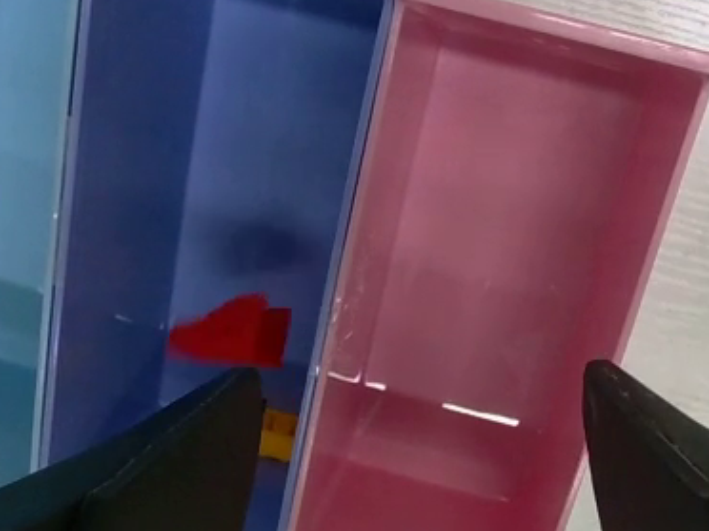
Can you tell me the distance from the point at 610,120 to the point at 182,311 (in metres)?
0.162

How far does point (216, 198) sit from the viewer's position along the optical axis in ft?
0.871

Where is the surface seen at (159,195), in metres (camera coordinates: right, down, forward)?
(-0.061, -0.022, 0.249)

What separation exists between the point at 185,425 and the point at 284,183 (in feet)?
0.511

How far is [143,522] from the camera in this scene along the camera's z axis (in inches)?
3.71

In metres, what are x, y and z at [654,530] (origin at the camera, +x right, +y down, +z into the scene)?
(0.039, 0.034, 0.093)

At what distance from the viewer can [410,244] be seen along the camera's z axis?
0.833 ft

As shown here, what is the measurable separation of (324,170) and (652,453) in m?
0.177

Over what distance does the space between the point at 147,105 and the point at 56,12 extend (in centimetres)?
6.5

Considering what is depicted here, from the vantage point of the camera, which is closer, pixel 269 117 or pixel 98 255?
pixel 98 255

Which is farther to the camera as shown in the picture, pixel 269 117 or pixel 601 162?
pixel 269 117

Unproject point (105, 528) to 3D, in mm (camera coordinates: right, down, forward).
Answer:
(-27, 29, 85)

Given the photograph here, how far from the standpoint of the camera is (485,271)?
251mm

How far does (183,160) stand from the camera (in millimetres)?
259

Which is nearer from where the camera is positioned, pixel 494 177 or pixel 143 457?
pixel 143 457

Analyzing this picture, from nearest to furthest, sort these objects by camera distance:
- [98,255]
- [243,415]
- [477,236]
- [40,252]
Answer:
[243,415]
[98,255]
[477,236]
[40,252]

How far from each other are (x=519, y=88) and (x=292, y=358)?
0.403 feet

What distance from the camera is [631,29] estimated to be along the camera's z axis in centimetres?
22.2

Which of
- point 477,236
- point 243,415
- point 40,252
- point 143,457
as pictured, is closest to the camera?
point 143,457

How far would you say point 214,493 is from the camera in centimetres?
12.1

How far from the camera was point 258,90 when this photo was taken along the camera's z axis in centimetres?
25.3

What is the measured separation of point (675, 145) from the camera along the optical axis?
17.0cm

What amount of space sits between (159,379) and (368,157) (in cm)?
14.6
